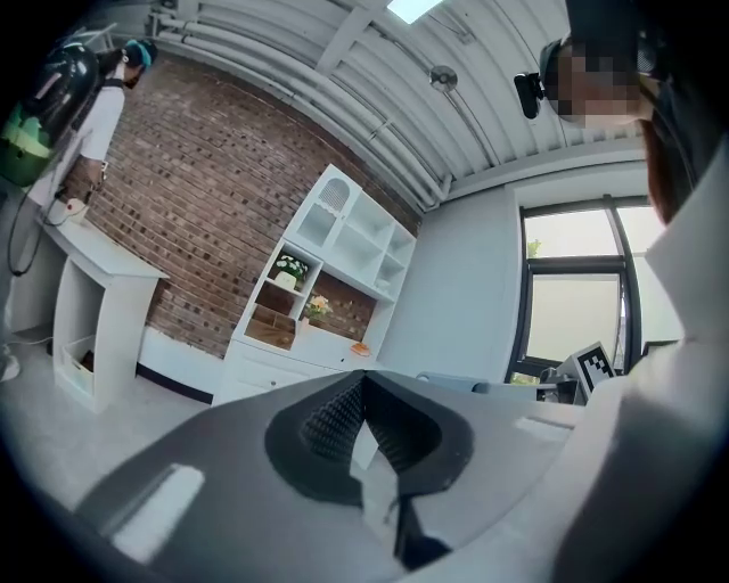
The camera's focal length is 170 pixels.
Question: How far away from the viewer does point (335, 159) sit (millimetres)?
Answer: 1433 mm from the camera.

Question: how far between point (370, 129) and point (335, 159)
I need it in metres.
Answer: They're about 0.452 m apart.

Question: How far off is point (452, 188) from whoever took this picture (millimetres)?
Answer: The depth is 1782 mm.

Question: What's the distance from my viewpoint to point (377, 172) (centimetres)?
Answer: Depth: 173.4 cm.

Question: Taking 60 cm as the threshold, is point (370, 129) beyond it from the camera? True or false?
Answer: True

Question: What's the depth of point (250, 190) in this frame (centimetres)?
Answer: Maybe 104.6 cm.

